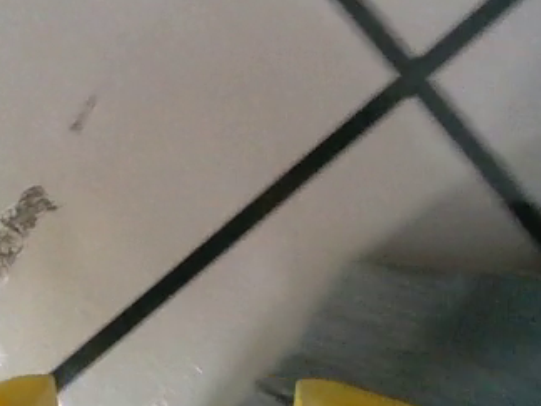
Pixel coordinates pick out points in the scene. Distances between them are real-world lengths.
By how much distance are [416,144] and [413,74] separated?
11 mm

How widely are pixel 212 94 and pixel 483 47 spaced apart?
0.140ft

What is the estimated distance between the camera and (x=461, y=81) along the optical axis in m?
0.109

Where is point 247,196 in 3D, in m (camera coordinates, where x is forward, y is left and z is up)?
(0.109, 0.004, 0.001)

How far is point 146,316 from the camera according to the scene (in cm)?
11.1

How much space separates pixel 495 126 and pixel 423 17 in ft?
0.069

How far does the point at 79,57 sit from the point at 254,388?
0.208ft

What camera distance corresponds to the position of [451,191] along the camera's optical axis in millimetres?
113

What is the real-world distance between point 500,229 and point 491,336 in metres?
0.018

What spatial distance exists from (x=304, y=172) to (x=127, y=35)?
0.117 feet

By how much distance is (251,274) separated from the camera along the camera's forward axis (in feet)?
0.367

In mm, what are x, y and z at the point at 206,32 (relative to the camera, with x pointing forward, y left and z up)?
(102, 10, 27)

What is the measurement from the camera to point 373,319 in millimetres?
115

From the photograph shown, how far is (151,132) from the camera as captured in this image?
0.342 ft

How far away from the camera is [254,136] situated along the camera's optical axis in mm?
106

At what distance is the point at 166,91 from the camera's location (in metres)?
0.103

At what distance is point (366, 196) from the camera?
111 millimetres

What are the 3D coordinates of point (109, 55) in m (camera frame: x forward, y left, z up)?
(0.100, 0.025, 0.023)
